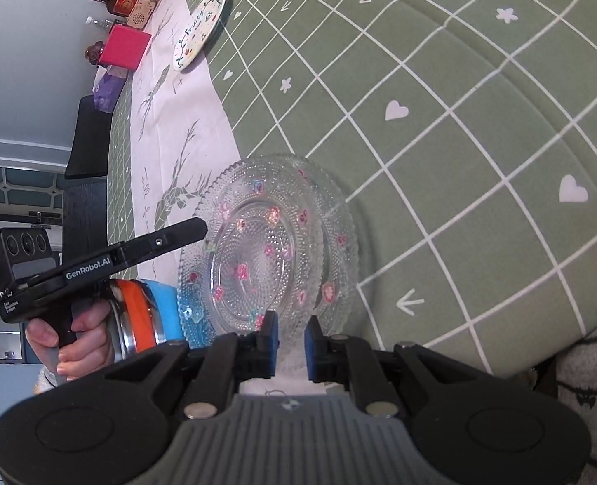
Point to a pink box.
[125, 47]
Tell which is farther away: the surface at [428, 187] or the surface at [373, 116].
The surface at [373, 116].
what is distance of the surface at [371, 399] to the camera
Approximately 6.1 cm.
